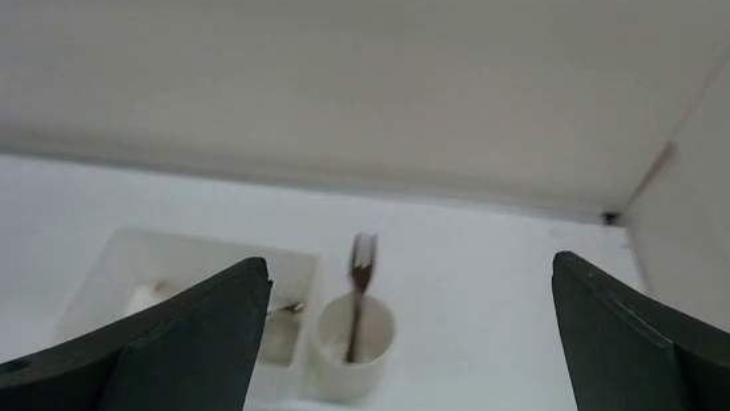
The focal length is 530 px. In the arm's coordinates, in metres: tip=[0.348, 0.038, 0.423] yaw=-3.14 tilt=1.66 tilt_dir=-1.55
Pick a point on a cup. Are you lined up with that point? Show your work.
Cup: at (353, 346)
Going straight down, the gripper lands: below the image
Error right in the image ≈ -0.019 m
Error up in the image ≈ 0.167 m
Image right, in the arm's axes = (cos(yaw), sin(yaw)) = (cos(-3.14), sin(-3.14)) = (-1.000, -0.002)
Image up, in the arm's axes = (-sin(yaw), cos(yaw)) = (0.002, -1.000)
Move = error right · image right + error up · image up = -0.019 · (-1.000, -0.002) + 0.167 · (0.002, -1.000) = (0.019, -0.167) m
New position = tip + move = (0.348, 0.038) + (0.019, -0.167) = (0.367, -0.129) m
Length of the move = √(0.019² + (-0.167)²) = 0.168 m
Lined up (within 0.02 m)? 0.168 ≥ 0.02, so no
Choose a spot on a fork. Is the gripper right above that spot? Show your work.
Fork: at (357, 289)
Going straight down, the gripper lands: below the image
Error right in the image ≈ -0.020 m
Error up in the image ≈ 0.201 m
Image right, in the arm's axes = (cos(yaw), sin(yaw)) = (cos(-3.14), sin(-3.14)) = (-1.000, -0.002)
Image up, in the arm's axes = (-sin(yaw), cos(yaw)) = (0.002, -1.000)
Move = error right · image right + error up · image up = -0.020 · (-1.000, -0.002) + 0.201 · (0.002, -1.000) = (0.020, -0.201) m
New position = tip + move = (0.348, 0.038) + (0.020, -0.201) = (0.368, -0.163) m
Length of the move = √(0.020² + (-0.201)²) = 0.202 m
Lined up (within 0.02 m)? 0.202 ≥ 0.02, so no
